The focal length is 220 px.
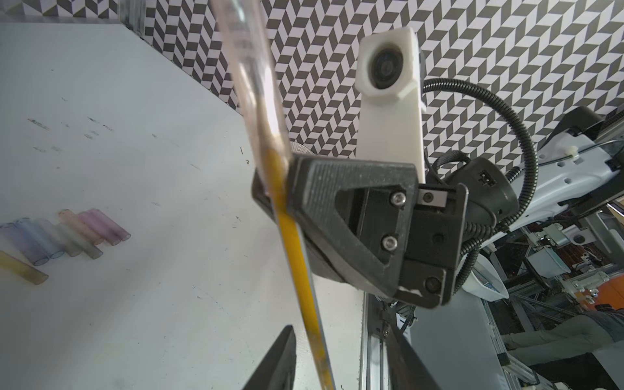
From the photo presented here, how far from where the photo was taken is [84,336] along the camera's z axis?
0.207 meters

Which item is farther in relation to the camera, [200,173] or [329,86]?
[329,86]

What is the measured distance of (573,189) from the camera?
0.758 feet

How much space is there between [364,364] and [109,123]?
549mm

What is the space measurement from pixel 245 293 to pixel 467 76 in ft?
2.007

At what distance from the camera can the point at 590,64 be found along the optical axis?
441mm

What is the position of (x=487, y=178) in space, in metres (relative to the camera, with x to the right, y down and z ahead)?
(0.128, -0.024, 0.180)

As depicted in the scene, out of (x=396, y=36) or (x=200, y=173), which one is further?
(x=200, y=173)

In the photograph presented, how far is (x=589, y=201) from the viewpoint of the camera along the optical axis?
0.245 meters

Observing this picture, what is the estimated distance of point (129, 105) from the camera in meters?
0.379

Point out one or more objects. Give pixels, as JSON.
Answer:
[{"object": "clear protective cover", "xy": [251, 78]}, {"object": "bare yellow shaft", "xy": [297, 257]}]

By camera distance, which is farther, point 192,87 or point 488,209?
point 192,87

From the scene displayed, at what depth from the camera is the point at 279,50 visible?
1.756 ft

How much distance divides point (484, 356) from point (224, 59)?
1.010m

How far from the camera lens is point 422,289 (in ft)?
0.355

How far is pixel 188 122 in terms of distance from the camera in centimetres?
43.9

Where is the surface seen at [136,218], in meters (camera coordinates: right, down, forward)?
(-0.258, 0.011, 0.288)

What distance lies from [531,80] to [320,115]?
483mm
